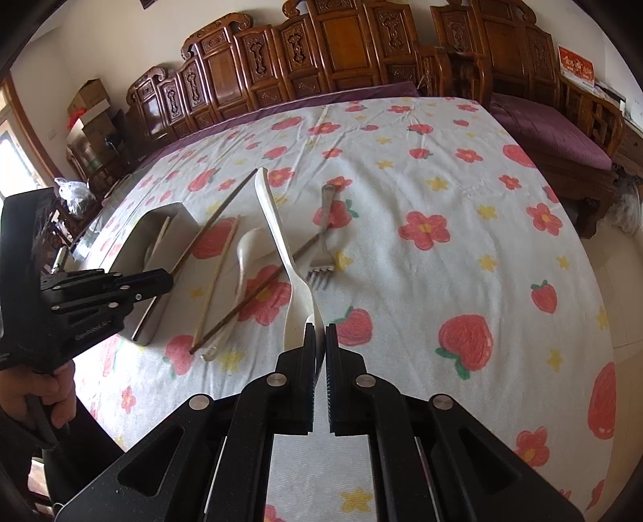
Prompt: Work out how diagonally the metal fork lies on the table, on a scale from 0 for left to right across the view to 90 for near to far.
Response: 83 deg

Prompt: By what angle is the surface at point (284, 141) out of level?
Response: 0 deg

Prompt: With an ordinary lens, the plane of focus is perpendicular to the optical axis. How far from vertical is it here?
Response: 50 deg

